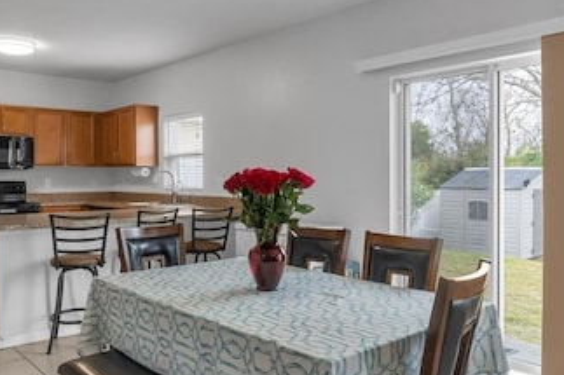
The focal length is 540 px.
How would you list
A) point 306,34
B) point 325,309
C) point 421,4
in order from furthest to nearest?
point 306,34, point 421,4, point 325,309

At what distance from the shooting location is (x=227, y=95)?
5524mm

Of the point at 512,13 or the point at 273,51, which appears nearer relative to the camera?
the point at 512,13

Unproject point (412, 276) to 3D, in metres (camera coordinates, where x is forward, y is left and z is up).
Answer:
(2.51, -0.61, -0.41)

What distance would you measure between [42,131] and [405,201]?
196 inches

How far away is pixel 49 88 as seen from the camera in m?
7.13

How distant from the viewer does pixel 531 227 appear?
10.9ft

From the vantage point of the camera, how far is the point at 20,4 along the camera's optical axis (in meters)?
4.12

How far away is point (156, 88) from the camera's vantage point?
6.69m

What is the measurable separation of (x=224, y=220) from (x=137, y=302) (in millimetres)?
2420

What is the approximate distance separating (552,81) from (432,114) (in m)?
0.92

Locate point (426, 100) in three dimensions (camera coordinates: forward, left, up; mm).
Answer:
(3840, -1046, 634)

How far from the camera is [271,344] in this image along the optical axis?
155 cm

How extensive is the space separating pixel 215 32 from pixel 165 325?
357 cm

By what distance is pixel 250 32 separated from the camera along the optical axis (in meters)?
4.97

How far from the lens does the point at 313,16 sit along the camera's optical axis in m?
4.47

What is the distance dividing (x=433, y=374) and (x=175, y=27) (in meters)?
4.05

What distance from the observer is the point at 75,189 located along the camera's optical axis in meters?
7.46

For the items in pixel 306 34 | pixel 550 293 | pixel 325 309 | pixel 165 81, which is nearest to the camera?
pixel 325 309

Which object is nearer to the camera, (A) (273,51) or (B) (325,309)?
(B) (325,309)

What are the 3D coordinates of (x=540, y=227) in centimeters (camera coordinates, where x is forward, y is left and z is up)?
(325, -157, -24)

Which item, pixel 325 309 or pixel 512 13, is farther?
pixel 512 13

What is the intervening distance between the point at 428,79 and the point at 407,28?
0.39 meters
